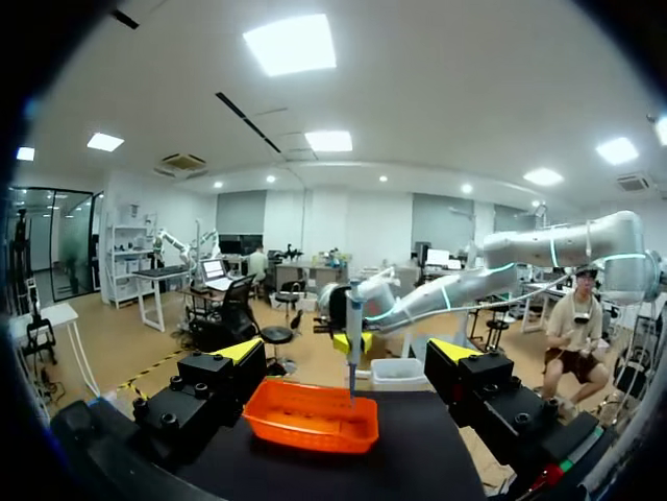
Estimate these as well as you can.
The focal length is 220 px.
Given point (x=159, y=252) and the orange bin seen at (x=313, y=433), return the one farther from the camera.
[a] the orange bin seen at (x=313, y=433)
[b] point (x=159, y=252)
[b] point (x=159, y=252)
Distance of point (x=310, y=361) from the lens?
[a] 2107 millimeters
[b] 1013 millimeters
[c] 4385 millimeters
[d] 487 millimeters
[a] 2107 millimeters
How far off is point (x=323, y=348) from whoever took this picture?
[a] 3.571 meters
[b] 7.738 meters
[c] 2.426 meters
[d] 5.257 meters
[c] 2.426 meters
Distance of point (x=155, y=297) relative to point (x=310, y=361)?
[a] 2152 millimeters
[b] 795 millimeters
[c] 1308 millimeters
[a] 2152 millimeters
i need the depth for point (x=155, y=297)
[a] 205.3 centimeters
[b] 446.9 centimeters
[a] 205.3 centimeters
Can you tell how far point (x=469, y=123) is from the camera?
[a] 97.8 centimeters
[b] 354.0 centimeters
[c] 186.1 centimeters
[c] 186.1 centimeters
